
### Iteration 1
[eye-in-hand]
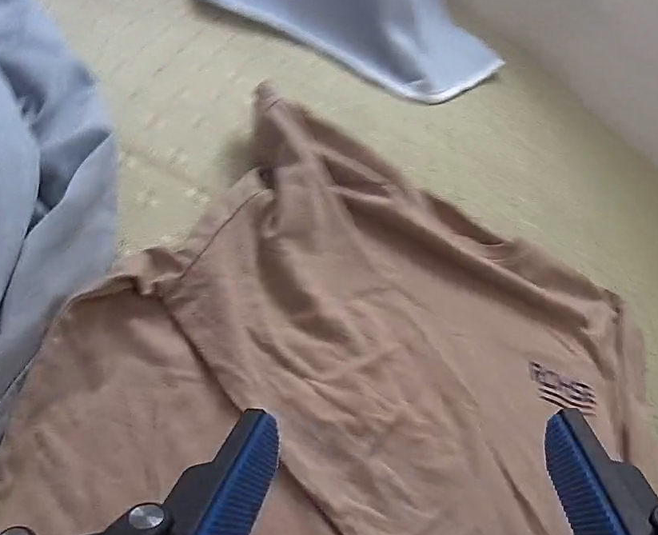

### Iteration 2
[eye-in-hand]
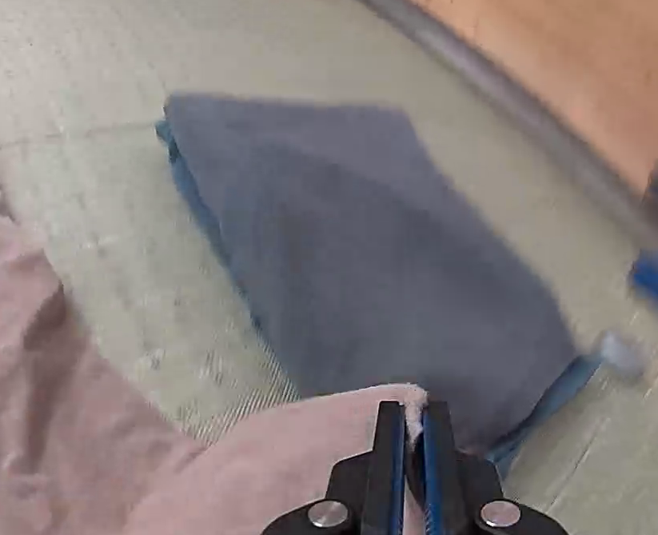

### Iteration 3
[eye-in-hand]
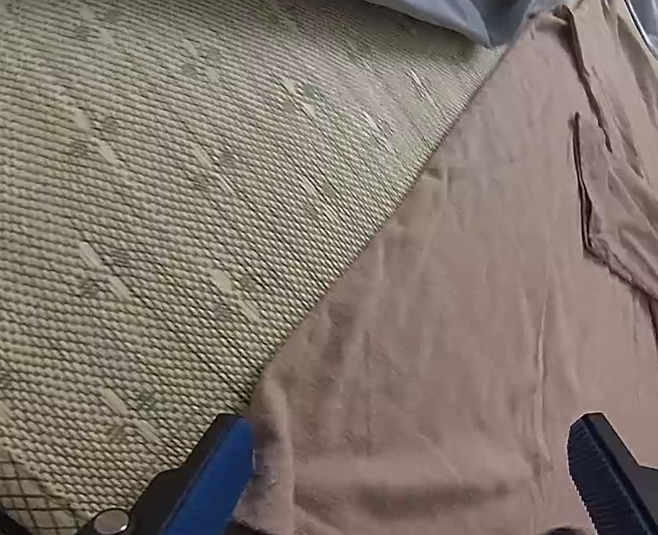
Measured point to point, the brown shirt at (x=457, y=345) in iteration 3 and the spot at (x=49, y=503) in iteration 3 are 0.163 m apart.
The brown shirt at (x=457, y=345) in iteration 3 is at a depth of 0.199 m.
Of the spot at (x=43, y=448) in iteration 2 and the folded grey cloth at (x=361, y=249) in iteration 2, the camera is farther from the folded grey cloth at (x=361, y=249) in iteration 2.
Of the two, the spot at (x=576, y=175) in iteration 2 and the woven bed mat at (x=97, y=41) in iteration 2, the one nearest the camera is the woven bed mat at (x=97, y=41) in iteration 2.
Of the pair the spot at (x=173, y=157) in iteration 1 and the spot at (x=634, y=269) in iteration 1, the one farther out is the spot at (x=634, y=269) in iteration 1.
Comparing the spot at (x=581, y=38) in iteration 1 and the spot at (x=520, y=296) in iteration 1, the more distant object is the spot at (x=581, y=38) in iteration 1.
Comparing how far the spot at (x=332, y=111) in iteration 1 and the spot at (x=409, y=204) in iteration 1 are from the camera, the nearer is the spot at (x=409, y=204) in iteration 1.
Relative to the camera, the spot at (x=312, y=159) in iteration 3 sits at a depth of 0.176 m.
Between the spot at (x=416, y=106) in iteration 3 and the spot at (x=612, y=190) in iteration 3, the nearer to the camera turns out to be the spot at (x=416, y=106) in iteration 3.
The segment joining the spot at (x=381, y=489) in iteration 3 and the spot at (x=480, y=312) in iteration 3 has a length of 0.093 m.
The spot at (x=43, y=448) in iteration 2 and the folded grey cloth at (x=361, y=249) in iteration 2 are 0.236 m apart.
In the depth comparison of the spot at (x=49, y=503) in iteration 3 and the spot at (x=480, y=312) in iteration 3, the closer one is the spot at (x=49, y=503) in iteration 3.
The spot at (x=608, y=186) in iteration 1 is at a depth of 0.817 m.
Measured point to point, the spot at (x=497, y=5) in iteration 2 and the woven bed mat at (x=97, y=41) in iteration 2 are 0.665 m apart.
